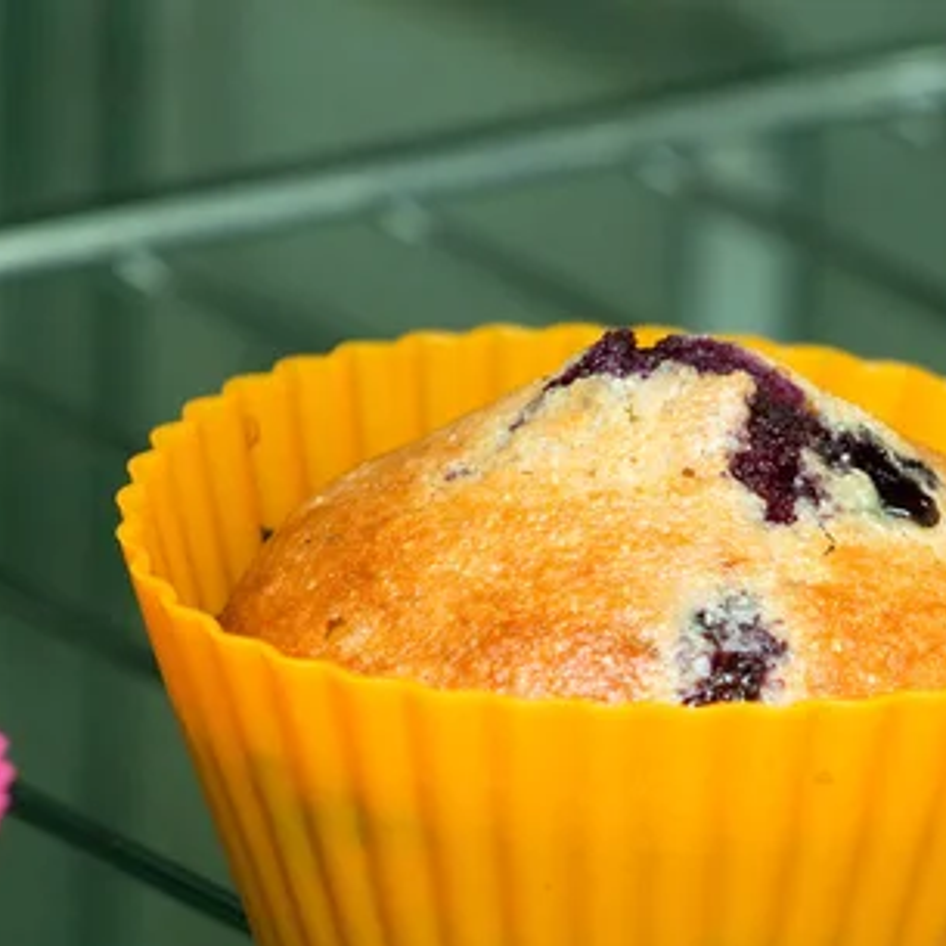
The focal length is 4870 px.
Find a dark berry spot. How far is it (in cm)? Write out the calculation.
Position in the image: (770, 426)
Edge pixels: (600, 339), (938, 513)
Size in the image = √((938 - 600)² + (513 - 339)²) = 380 px
Real size ≈ 2.5 cm
Depth = focal length × real size / size in the image = 4870 × 2.5 / 380 = 32.0 cm
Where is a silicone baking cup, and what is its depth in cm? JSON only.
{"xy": [649, 811], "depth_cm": 29.2}
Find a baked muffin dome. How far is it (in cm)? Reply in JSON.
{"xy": [668, 547], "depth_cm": 30.8}
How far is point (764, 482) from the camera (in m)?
0.313
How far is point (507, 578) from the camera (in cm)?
30.7
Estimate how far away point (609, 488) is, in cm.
31.3
